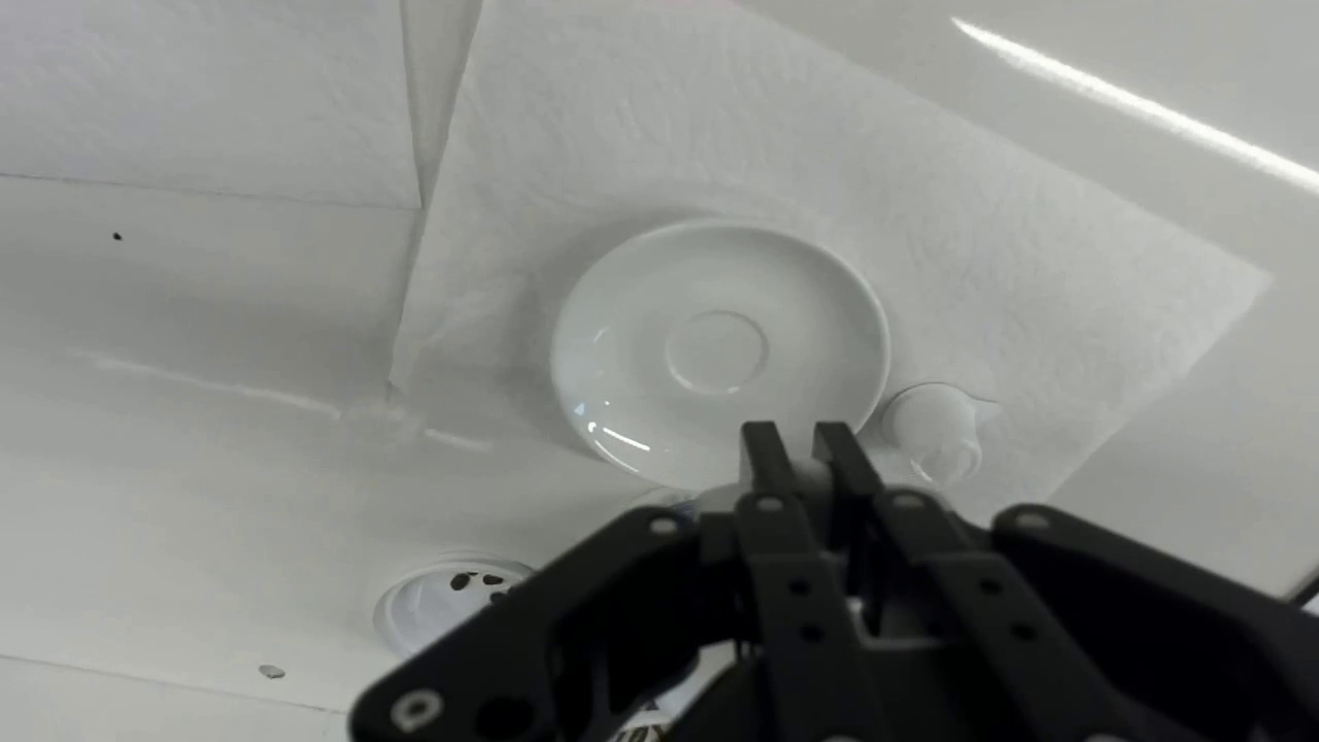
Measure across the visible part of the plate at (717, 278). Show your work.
Physical size ≈ 12.2 cm
Edge pixels: (562, 410), (864, 282)
Size in the image = sqrt((864 - 562)^2 + (410 - 282)^2) = 328 px
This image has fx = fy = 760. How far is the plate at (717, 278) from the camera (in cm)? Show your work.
Depth = focal length * physical size / size in the image = 760 * 12.2 / 328 = 28.3 cm
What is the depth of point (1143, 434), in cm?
30.9
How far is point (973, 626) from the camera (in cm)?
9.0
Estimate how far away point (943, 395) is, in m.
0.296
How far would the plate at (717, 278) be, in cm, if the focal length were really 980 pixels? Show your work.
Depth = focal length * physical size / size in the image = 980 * 12.2 / 328 = 36.5 cm
